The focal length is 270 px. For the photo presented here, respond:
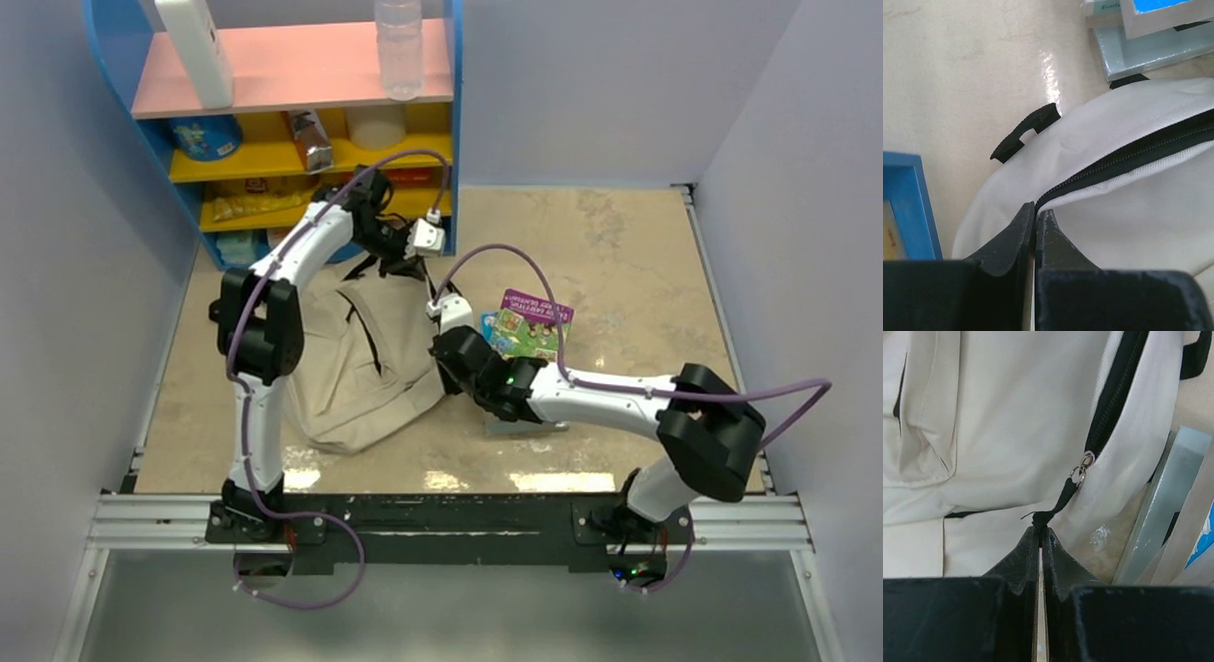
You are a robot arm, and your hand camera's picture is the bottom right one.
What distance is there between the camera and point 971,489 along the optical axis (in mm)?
207

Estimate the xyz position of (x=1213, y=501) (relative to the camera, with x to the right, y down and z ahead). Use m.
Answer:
(0.080, 0.002, 0.132)

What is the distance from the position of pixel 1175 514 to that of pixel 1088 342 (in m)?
0.146

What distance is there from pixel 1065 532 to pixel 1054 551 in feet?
0.232

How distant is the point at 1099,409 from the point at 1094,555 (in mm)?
132

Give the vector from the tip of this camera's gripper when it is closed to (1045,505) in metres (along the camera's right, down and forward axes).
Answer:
(0.002, -0.013, 0.054)

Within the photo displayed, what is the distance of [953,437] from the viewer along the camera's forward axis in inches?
8.28

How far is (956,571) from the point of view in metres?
0.210

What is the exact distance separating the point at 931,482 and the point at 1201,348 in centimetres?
22.6

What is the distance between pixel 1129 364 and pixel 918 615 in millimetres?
132

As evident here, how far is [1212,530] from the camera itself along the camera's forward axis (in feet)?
0.432

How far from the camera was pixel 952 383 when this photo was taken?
203 mm

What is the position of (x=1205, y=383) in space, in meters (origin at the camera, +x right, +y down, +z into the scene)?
(0.129, -0.093, 0.224)

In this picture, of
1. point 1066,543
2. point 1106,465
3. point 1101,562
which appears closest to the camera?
point 1106,465

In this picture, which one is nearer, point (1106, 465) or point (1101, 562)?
point (1106, 465)

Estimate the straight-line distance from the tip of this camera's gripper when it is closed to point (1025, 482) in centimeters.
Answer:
6.5

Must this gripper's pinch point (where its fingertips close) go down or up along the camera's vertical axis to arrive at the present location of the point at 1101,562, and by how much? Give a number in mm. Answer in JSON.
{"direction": "down", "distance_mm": 34}

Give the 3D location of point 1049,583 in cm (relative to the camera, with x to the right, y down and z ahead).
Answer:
(0.0, 2.4, 7.6)

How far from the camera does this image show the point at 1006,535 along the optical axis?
20.8 cm

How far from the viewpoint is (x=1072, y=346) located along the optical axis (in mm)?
207

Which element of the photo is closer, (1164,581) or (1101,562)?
(1164,581)

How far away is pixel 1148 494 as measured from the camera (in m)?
0.215

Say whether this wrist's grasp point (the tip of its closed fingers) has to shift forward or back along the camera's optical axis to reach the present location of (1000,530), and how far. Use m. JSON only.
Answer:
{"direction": "forward", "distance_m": 0.060}

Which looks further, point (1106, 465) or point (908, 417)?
point (908, 417)

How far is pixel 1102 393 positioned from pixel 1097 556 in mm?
138

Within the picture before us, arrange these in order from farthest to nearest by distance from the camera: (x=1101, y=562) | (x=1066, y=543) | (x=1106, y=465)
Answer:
(x=1101, y=562) → (x=1066, y=543) → (x=1106, y=465)

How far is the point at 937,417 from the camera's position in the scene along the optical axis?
0.663 feet
